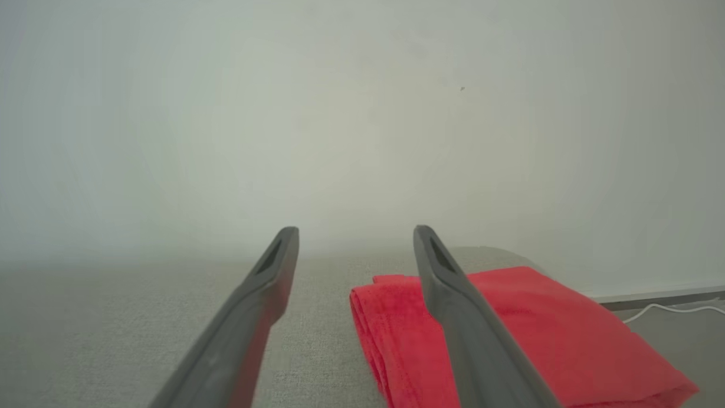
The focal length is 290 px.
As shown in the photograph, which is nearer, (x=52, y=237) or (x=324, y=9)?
(x=324, y=9)

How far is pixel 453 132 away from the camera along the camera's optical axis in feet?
1.51

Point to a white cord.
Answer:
[676,310]

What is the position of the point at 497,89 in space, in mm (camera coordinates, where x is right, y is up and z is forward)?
(198, 168, 434)

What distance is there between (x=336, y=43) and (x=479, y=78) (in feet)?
0.68

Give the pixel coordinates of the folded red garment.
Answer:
(538, 335)

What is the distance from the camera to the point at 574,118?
0.45 m

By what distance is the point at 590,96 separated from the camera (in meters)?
0.45

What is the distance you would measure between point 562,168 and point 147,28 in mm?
651

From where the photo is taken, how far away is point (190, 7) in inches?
14.94

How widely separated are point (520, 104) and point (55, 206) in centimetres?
79.2

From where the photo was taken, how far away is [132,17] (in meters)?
0.38

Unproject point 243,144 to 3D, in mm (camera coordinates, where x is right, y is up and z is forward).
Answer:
(-185, 92, 460)

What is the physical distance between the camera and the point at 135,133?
446 millimetres

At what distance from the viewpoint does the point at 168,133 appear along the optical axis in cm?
44.8

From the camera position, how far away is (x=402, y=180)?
0.50 metres

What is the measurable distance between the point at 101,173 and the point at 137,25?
9.58 inches
